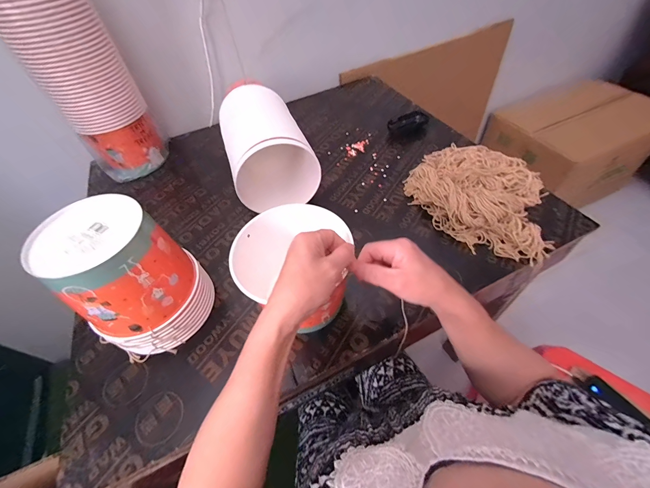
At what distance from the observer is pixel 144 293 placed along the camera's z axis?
1.198ft

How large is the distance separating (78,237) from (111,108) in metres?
0.404

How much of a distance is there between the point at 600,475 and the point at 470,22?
1813mm

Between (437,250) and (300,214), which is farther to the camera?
(437,250)

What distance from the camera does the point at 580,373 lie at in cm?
66.3

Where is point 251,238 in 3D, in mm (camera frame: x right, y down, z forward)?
(-109, -8, 421)

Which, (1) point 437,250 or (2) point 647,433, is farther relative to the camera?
(1) point 437,250

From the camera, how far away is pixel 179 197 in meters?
0.684

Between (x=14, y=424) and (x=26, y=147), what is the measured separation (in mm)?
994

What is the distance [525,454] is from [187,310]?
43.0cm

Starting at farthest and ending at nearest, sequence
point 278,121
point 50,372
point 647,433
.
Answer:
point 50,372, point 278,121, point 647,433

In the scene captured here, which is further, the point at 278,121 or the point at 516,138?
the point at 516,138

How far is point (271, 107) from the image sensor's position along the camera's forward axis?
63.6 centimetres

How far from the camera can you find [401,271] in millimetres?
324

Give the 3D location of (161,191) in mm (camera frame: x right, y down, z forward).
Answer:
(-407, -131, 708)

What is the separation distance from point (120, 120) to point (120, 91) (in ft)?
0.193

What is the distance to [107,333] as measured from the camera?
15.44 inches

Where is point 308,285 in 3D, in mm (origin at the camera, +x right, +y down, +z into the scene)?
(-16, 41, 277)

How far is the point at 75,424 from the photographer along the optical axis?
39.5 cm

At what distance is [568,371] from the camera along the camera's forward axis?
0.666 m

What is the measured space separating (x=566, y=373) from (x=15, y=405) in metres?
1.803

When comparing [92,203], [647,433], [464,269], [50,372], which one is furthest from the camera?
[50,372]

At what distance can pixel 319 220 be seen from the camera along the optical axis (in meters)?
0.419
